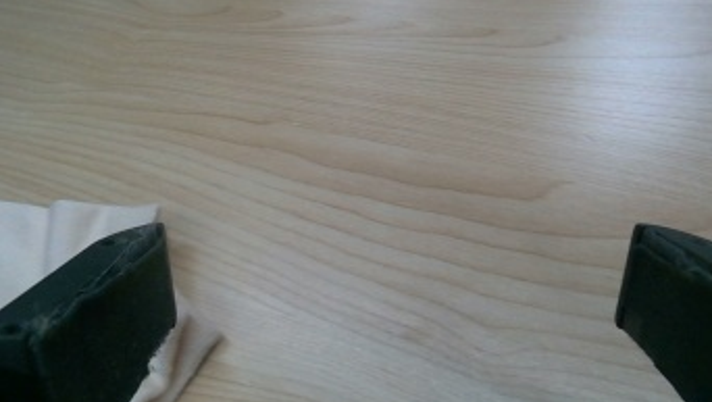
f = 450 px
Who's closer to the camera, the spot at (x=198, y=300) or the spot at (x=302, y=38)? spot at (x=198, y=300)
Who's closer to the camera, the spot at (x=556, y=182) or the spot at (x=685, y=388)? spot at (x=685, y=388)
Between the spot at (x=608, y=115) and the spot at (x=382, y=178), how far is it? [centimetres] 9.9
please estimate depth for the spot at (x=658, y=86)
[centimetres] 19.6
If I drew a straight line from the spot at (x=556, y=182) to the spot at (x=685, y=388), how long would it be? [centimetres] 10.9
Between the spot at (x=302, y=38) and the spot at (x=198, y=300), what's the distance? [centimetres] 16.9
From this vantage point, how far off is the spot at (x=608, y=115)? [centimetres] 19.0
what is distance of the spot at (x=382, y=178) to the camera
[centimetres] 18.7
